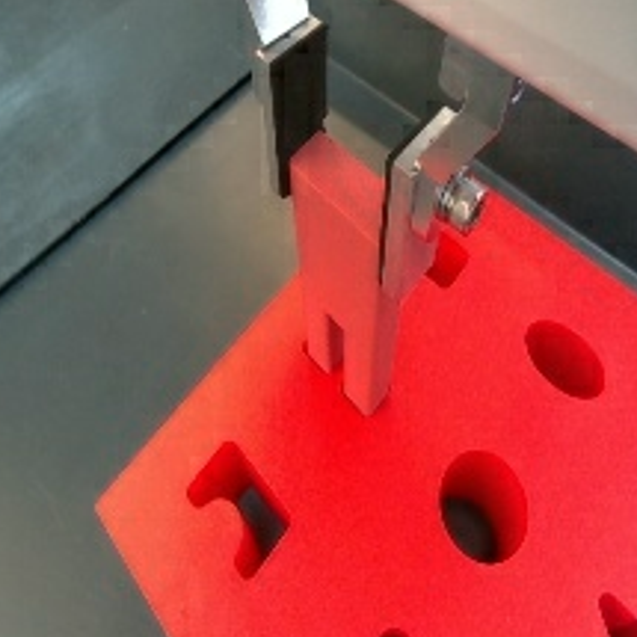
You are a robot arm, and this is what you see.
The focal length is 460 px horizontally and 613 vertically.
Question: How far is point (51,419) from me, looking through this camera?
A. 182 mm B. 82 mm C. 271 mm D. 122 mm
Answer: C.

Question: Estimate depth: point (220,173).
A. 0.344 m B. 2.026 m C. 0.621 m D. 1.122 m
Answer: A.

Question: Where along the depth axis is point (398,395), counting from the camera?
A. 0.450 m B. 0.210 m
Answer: B.

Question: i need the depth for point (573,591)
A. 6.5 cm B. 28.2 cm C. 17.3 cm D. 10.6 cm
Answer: C.

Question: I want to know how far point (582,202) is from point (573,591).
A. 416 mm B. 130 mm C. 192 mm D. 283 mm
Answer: C.

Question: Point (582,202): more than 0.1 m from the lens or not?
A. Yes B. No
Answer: A.

